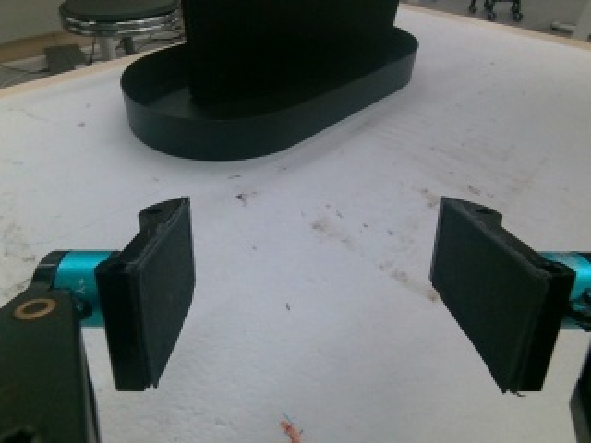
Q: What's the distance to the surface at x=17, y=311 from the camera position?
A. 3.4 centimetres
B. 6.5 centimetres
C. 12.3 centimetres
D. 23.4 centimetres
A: B. 6.5 centimetres
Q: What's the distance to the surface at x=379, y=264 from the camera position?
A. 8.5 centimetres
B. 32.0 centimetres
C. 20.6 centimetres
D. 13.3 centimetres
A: C. 20.6 centimetres
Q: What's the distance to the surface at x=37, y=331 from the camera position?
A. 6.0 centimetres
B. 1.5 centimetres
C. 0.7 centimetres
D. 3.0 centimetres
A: A. 6.0 centimetres
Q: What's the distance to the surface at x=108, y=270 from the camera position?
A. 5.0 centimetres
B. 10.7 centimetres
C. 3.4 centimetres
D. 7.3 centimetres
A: D. 7.3 centimetres
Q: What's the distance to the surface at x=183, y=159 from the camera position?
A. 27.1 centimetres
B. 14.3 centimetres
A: A. 27.1 centimetres
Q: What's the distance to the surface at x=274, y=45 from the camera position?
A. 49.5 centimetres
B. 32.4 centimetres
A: B. 32.4 centimetres
